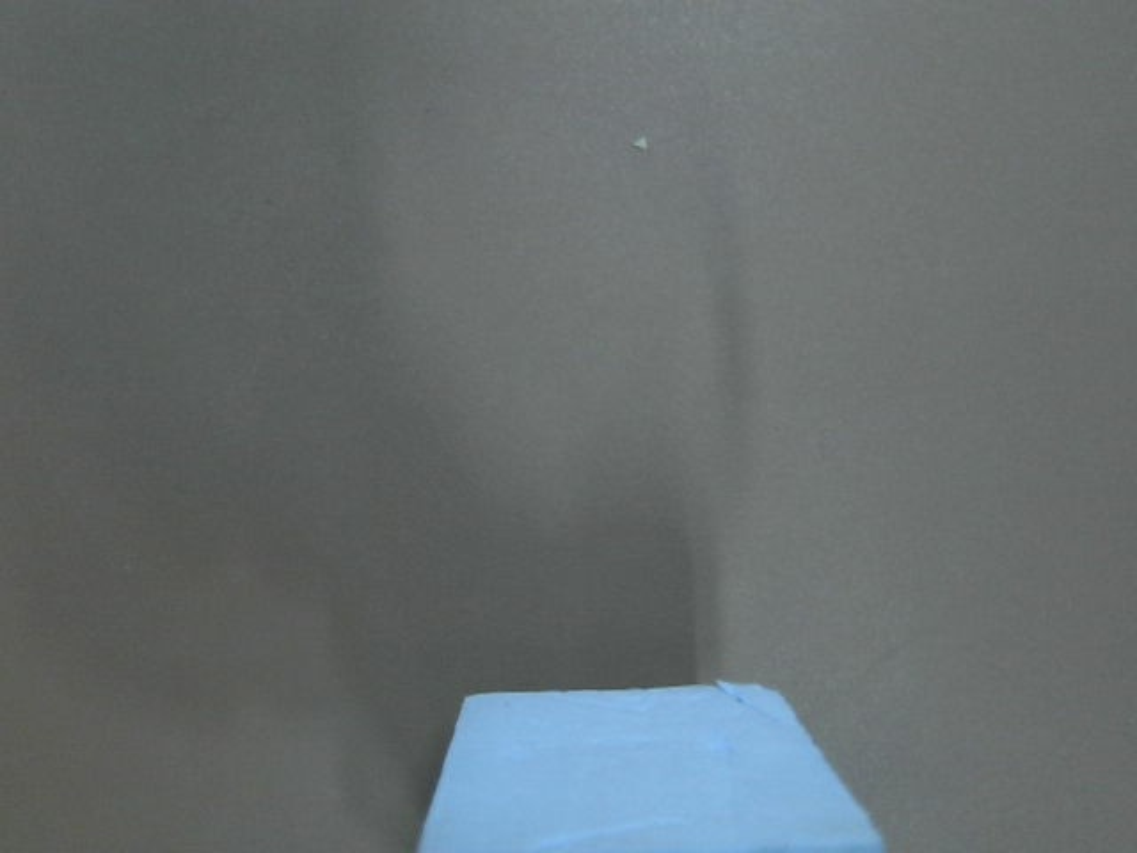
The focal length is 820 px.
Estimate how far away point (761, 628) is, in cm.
19.7
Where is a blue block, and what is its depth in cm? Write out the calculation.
Location: (665, 768)
Endpoints: (445, 767), (830, 767)
Apparent size = 830 - 445 = 385 px
Actual size: about 6.6 cm
Distance = focal length * actual size / apparent size = 820 * 6.6 / 385 = 14.1 cm
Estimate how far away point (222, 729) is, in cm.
19.0
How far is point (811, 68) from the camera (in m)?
0.20
